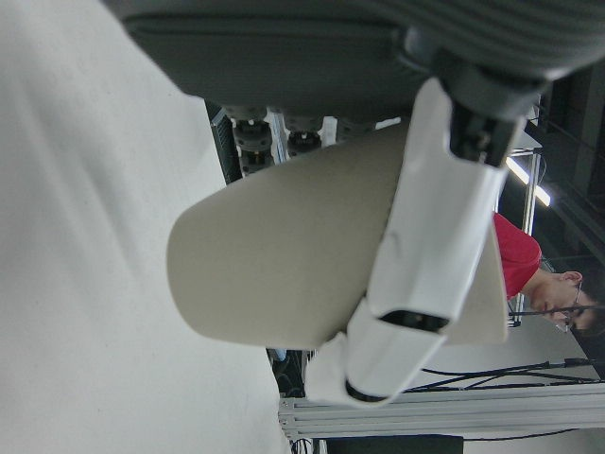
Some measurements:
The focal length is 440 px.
farther from camera (pixel (175, 134) vs pixel (3, 27)) = pixel (175, 134)
viewer distance to pixel (426, 111) (cm) = 7.6
pixel (22, 259) range from camera (cm) = 20.6
direct distance pixel (198, 296)–pixel (426, 111) (cm) = 8.5
pixel (324, 375) camera depth (cm) = 11.3
pixel (198, 296) observed depth (cm) = 12.9
true distance pixel (3, 27) to pixel (22, 259) (cm) = 11.1
depth to pixel (194, 174) (cm) = 43.4
